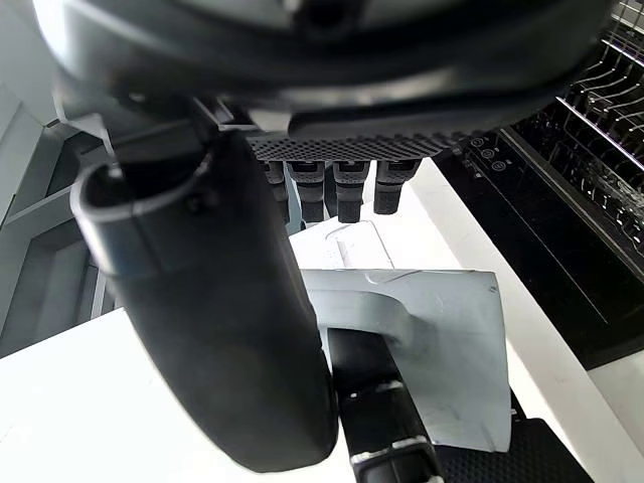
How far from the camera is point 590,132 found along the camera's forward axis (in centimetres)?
38.6

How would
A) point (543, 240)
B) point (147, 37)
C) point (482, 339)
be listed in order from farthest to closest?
point (543, 240)
point (482, 339)
point (147, 37)

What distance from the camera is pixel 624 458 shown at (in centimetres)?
19.7

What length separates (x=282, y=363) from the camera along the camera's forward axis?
0.063 metres

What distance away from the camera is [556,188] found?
339 millimetres

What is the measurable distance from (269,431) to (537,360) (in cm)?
25.1

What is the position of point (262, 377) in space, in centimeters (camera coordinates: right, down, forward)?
(-1.3, 2.7, 6.2)

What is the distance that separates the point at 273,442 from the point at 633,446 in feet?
0.913

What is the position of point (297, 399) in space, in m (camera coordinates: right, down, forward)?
(-0.007, 0.035, 0.069)

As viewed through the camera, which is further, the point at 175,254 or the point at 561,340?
the point at 561,340

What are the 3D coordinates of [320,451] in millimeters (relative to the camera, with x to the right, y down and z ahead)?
(-2, 53, 78)

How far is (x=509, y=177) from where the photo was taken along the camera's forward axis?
1.184 ft

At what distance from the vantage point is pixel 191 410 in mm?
62

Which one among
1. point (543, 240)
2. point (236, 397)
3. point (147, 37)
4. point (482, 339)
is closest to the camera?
point (147, 37)

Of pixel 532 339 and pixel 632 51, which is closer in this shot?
pixel 532 339

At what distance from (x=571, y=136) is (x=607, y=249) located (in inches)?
7.34

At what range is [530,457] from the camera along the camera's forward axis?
0.110 metres

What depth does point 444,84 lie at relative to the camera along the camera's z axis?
0.152ft

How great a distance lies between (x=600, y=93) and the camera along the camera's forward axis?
394 mm

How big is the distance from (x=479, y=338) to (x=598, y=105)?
0.481m

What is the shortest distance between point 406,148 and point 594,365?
0.298m

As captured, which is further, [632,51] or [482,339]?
[632,51]

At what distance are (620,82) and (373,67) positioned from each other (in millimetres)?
547
